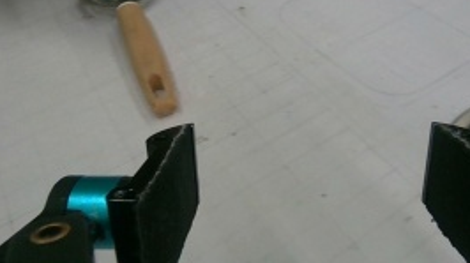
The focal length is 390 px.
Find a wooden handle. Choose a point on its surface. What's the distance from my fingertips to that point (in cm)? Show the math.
Where the fingertips would meet: at (301, 157), depth ≈ 11.2 cm
Wooden handle: at (140, 37), depth ≈ 28.1 cm
Forward = object depth - fingertip depth = 28.1 - 11.2 = 16.9 cm
Right of the fingertips ≈ -10.5 cm
Down from the fingertips ≈ -7.8 cm
Straight-line distance = sqrt(forward^2 + right^2 + down^2) = sqrt(16.9^2 + (-10.5)^2 + (-7.8)^2) = 21.4 cm
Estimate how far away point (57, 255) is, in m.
0.058
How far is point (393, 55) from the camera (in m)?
0.278
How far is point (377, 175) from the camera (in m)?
0.213
